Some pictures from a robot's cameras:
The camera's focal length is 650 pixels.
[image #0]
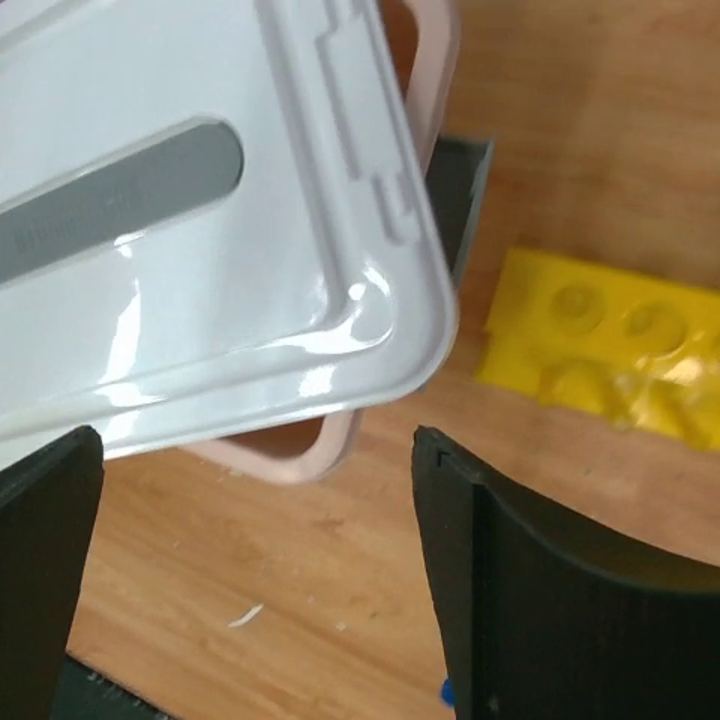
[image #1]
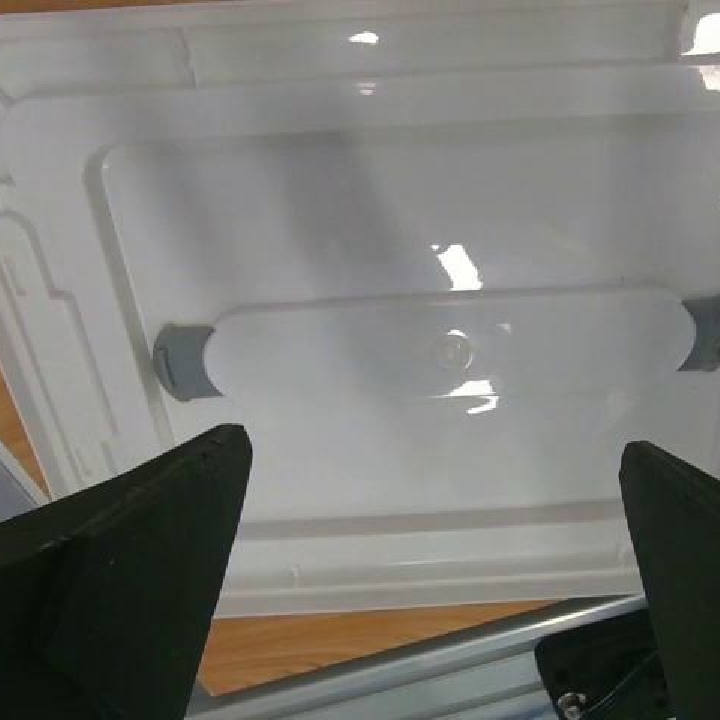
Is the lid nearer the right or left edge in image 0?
left
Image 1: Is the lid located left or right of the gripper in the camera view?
right
